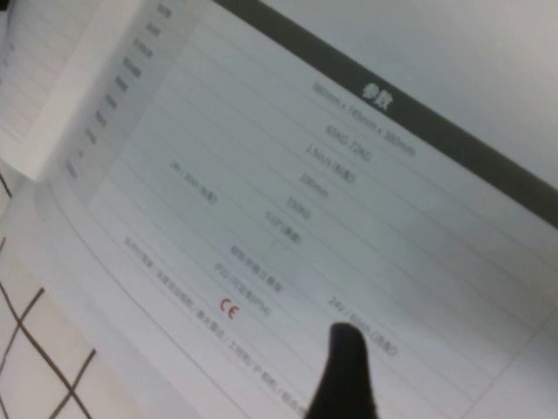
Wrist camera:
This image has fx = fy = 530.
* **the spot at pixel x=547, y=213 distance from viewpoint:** 14.6 cm.
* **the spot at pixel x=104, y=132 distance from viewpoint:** 22.9 cm.
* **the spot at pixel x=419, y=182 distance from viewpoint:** 16.2 cm.
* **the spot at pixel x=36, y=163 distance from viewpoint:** 25.0 cm.
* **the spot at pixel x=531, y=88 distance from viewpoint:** 15.2 cm.
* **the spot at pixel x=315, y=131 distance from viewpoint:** 18.0 cm.
